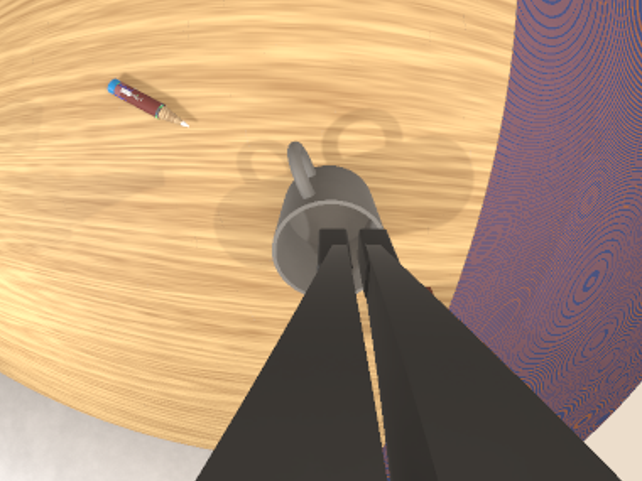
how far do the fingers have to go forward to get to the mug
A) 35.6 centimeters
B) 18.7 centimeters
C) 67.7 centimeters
B
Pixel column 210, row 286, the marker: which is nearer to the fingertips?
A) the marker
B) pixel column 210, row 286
A
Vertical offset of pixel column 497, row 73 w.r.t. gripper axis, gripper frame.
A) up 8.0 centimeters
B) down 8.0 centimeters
A
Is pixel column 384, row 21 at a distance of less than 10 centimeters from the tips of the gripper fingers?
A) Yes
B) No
B
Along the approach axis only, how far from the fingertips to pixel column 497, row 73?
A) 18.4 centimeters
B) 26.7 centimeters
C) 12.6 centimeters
A
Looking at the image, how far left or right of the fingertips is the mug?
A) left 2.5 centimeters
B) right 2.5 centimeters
A
